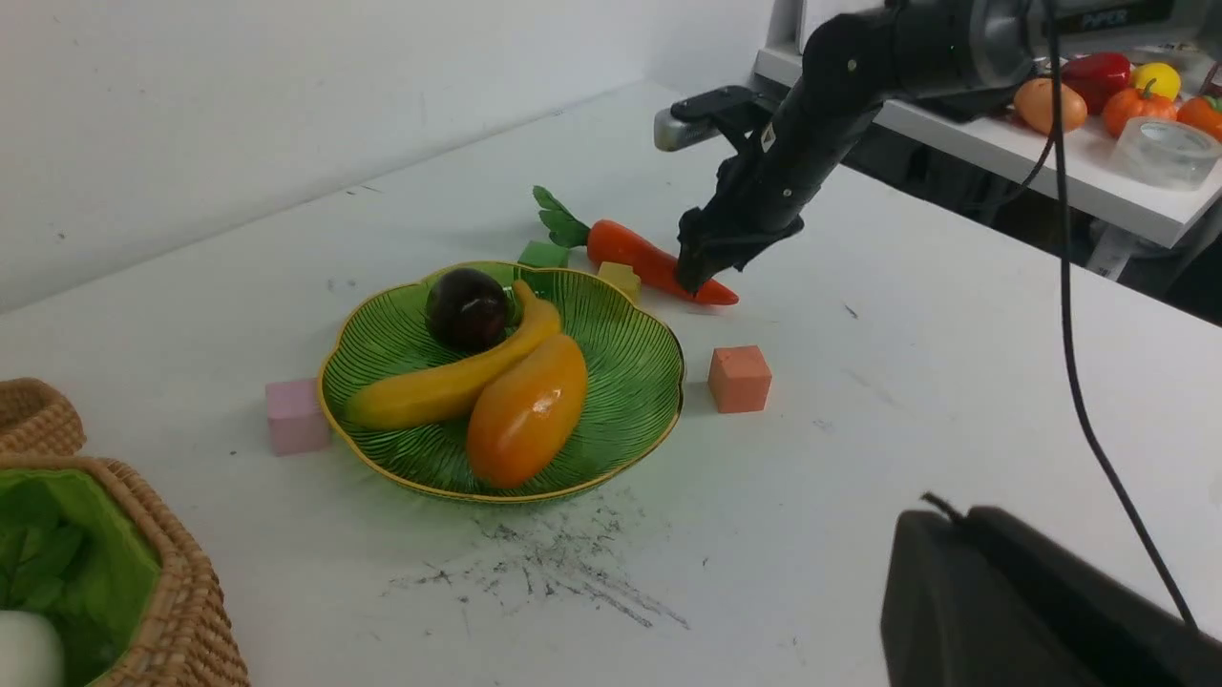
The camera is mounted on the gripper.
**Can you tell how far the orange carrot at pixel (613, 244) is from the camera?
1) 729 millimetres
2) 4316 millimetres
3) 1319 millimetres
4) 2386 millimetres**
1

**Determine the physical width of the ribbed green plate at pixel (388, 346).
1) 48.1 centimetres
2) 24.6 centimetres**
2

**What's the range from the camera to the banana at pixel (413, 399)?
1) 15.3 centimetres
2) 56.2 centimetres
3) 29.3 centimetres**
2

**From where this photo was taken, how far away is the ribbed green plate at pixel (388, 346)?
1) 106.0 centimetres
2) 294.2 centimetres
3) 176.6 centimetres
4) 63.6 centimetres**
4

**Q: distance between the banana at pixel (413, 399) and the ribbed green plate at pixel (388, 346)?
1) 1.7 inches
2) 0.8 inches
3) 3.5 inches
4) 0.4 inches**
3

